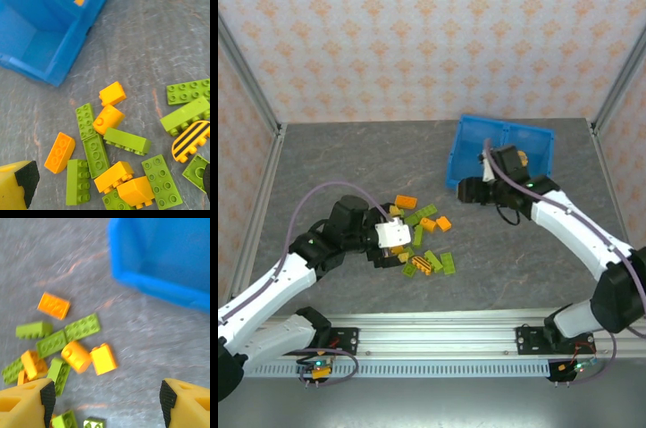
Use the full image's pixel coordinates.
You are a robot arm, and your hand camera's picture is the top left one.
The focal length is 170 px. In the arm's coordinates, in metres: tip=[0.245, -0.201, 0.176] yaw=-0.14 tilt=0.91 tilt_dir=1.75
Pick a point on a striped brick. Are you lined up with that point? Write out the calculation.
Striped brick: at (194, 139)
Where the gripper would land if lowered straight down: (168, 172)
Gap right in the image ≈ 0.039 m
Gap up in the image ≈ 0.037 m
Image right, in the arm's axes = (cos(yaw), sin(yaw)) = (cos(-0.14), sin(-0.14)) = (0.990, -0.140)
Image up, in the arm's axes = (-sin(yaw), cos(yaw)) = (0.140, 0.990)
Move = gap right × image right + gap up × image up = 0.039 × (0.990, -0.140) + 0.037 × (0.140, 0.990) = (0.044, 0.031) m
Target = tip + move = (0.245, -0.201) + (0.044, 0.031) = (0.289, -0.170) m
Distance to move = √(0.044² + 0.031²) = 0.054 m
Lined up (within 0.02 m)? 0.054 ≥ 0.02, so no
